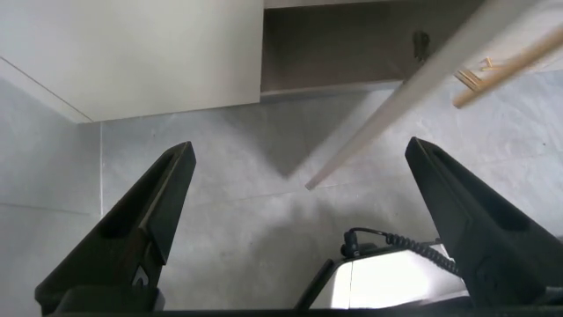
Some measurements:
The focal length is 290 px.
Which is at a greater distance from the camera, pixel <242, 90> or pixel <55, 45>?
pixel <242, 90>

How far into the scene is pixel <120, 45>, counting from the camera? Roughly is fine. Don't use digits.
forty-two centimetres

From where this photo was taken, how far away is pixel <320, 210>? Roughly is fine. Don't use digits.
seventy-six centimetres

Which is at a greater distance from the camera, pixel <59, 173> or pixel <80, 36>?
pixel <59, 173>

